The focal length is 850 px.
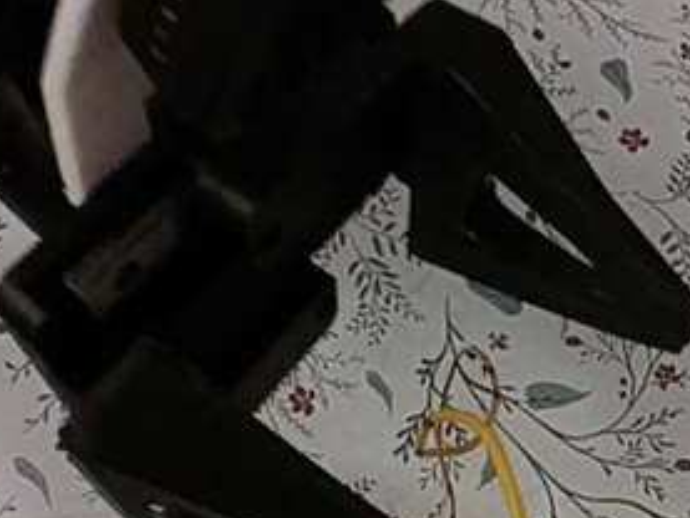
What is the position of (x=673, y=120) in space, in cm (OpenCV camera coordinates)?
(19.3, -8.0, 46.8)

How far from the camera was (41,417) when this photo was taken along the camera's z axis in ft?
1.40

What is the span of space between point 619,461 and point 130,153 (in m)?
0.31

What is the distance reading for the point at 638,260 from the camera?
0.16 metres

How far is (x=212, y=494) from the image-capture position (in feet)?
0.42

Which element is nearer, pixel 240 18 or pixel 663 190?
pixel 240 18

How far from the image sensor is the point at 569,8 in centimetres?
51.0

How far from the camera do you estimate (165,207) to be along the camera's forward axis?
0.15 m

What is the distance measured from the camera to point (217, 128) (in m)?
0.12

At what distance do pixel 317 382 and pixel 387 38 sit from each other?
276 millimetres

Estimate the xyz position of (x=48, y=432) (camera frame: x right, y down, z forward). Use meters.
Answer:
(-0.155, 0.091, 0.422)

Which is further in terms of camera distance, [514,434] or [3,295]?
[514,434]

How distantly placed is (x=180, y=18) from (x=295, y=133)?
0.06m

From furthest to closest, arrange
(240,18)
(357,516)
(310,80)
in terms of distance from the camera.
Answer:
(310,80) → (357,516) → (240,18)

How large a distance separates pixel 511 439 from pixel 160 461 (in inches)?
11.74

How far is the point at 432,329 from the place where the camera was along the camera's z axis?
429 mm

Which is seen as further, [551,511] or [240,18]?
[551,511]

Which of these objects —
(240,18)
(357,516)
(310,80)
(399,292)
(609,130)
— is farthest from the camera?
(609,130)

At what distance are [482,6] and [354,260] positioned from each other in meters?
0.19

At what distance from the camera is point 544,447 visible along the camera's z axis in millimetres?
397

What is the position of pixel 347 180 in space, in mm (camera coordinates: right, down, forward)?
(1, -16, 170)

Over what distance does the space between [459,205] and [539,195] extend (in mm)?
25

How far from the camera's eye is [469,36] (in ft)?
0.55
